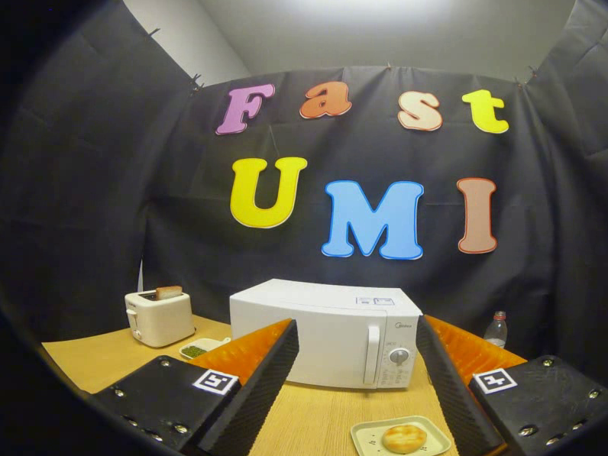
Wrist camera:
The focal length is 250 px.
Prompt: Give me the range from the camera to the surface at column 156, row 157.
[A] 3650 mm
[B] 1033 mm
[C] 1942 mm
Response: B

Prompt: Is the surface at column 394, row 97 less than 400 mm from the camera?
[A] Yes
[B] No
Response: B

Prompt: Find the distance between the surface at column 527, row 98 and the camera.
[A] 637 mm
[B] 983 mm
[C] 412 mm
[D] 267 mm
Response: A

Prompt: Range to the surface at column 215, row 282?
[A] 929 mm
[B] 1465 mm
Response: A

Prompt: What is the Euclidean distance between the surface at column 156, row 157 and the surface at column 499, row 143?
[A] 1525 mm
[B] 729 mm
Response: A

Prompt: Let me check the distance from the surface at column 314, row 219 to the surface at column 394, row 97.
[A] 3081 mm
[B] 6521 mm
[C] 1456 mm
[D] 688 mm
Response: D

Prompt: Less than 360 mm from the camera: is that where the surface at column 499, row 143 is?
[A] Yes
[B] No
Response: B

